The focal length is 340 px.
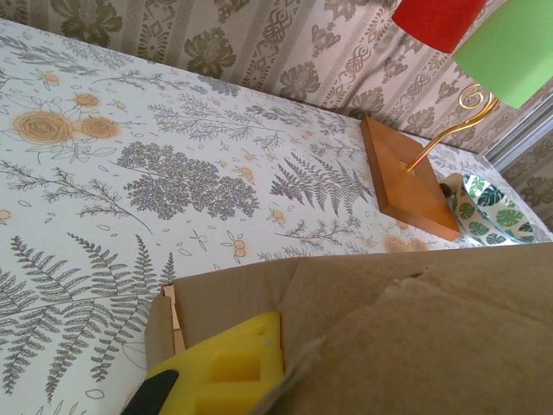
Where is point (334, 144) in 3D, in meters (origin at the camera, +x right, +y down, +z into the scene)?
(0.079, -0.090, 0.481)

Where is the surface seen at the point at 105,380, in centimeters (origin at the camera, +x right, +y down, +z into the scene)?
(-9.6, 9.5, 18.3)

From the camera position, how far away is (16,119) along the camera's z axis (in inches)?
10.50

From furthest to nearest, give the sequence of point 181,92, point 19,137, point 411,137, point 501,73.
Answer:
1. point 411,137
2. point 181,92
3. point 501,73
4. point 19,137

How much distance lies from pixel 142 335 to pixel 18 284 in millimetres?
76

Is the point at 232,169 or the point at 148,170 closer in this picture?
the point at 148,170

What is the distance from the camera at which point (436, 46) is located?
36.9 cm

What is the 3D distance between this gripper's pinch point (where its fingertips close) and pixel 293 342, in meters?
0.02

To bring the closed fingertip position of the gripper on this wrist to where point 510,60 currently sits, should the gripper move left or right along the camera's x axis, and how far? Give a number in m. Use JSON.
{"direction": "right", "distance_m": 0.194}

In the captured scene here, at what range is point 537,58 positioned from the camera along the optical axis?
0.27 m

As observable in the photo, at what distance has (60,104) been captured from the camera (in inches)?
11.73

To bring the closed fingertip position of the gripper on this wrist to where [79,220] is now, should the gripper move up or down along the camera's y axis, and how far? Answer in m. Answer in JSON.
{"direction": "up", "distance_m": 0.026}

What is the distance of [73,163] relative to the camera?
10.42 inches

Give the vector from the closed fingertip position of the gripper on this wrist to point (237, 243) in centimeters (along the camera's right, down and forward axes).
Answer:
(-3.8, -0.4, 19.4)

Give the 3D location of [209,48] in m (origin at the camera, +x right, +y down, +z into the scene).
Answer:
(-0.091, -0.207, 0.435)

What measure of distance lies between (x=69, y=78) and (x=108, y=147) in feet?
0.32

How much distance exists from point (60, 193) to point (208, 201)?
113 mm

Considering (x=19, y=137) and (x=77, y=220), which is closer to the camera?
(x=77, y=220)

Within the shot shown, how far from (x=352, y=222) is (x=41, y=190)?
0.29m

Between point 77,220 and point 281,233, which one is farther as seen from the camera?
point 281,233

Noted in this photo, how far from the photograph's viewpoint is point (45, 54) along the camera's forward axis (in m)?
0.33

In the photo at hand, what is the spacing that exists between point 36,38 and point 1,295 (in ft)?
0.93

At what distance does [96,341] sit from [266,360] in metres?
0.17

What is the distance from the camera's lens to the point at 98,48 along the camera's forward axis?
37.7 centimetres

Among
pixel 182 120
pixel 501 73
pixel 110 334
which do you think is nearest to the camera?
pixel 110 334

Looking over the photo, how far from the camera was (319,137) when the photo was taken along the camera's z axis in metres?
0.47

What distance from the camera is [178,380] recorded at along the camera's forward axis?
61 millimetres
